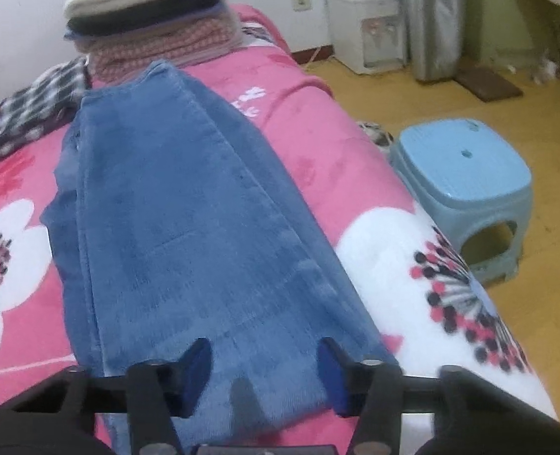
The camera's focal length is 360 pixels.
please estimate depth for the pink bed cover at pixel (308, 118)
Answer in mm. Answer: 356 mm.
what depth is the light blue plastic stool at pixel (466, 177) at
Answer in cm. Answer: 59.2 cm.
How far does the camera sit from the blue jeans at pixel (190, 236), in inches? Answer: 10.0 in.
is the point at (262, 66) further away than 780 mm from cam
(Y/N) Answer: N.
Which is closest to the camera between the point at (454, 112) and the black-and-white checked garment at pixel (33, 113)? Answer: The black-and-white checked garment at pixel (33, 113).
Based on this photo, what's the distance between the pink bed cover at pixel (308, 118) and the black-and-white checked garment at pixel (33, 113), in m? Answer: 0.475 m.
